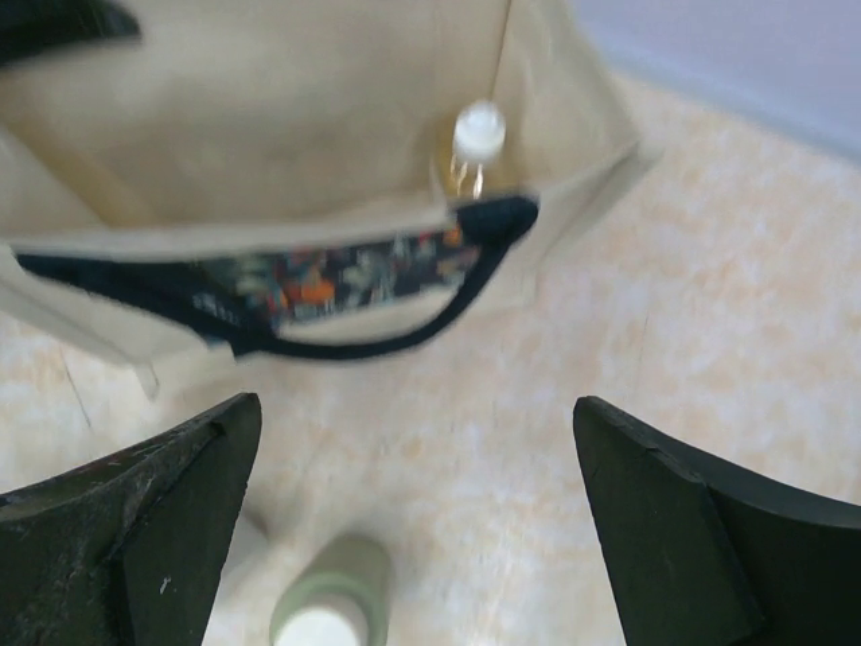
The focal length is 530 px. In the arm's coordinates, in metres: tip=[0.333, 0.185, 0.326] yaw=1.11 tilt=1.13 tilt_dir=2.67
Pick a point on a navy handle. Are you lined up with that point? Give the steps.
Navy handle: at (166, 290)
Spot straight below the gripper: (408, 442)
Error right in the image ≈ -0.129 m
Error up in the image ≈ 0.069 m
Image right, in the arm's axes = (cos(yaw), sin(yaw)) = (cos(1.11), sin(1.11)) = (0.445, 0.896)
Image up, in the arm's axes = (-sin(yaw), cos(yaw)) = (-0.896, 0.445)
Move = error right × image right + error up × image up = -0.129 × (0.445, 0.896) + 0.069 × (-0.896, 0.445) = (-0.119, -0.085) m
New position = tip + move = (0.333, 0.185) + (-0.119, -0.085) = (0.214, 0.100) m
Distance to move = √((-0.119)² + (-0.085)²) = 0.146 m
Lined up (within 0.02 m)? 0.146 ≥ 0.02, so no
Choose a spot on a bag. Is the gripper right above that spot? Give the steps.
Bag: at (217, 182)
Spot straight below the gripper: (408, 442)
Error right in the image ≈ -0.150 m
Error up in the image ≈ 0.189 m
Image right, in the arm's axes = (cos(yaw), sin(yaw)) = (cos(1.11), sin(1.11)) = (0.445, 0.896)
Image up, in the arm's axes = (-sin(yaw), cos(yaw)) = (-0.896, 0.445)
Move = error right × image right + error up × image up = -0.150 × (0.445, 0.896) + 0.189 × (-0.896, 0.445) = (-0.236, -0.050) m
New position = tip + move = (0.333, 0.185) + (-0.236, -0.050) = (0.097, 0.135) m
Distance to move = √((-0.236)² + (-0.050)²) = 0.241 m
Lined up (within 0.02 m)? 0.241 ≥ 0.02, so no
